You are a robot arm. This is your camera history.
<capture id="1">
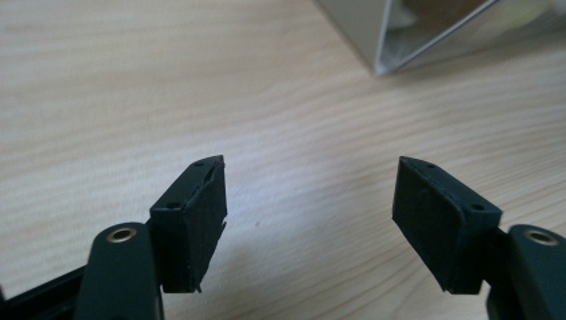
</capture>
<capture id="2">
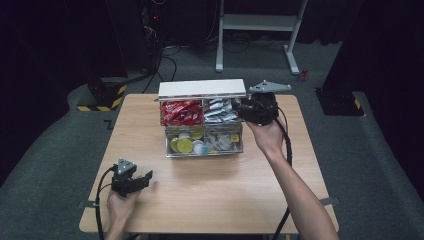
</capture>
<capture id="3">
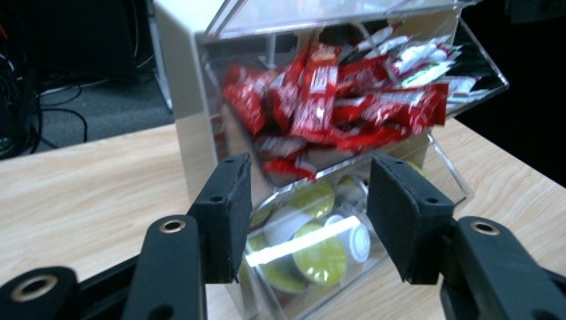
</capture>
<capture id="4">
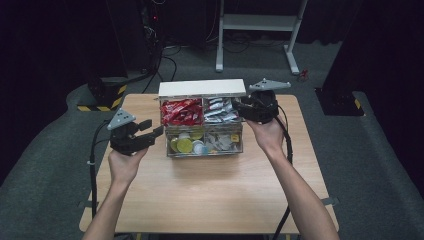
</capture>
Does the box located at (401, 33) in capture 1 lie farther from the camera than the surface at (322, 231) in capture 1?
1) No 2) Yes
2)

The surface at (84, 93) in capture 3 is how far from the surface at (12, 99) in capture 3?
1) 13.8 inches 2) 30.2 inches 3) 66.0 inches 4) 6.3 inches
1)

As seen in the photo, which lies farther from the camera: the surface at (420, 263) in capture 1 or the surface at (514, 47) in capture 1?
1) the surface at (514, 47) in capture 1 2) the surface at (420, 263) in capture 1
1)

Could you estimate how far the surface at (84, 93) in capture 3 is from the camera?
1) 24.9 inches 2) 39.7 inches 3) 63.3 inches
3)

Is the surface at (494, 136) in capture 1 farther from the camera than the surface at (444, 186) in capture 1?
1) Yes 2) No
1)

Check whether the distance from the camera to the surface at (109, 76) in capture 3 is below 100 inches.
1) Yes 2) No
1)

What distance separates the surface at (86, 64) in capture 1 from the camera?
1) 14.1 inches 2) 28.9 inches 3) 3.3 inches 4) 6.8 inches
4)

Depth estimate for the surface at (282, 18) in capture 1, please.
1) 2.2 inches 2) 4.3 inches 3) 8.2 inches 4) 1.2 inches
3)

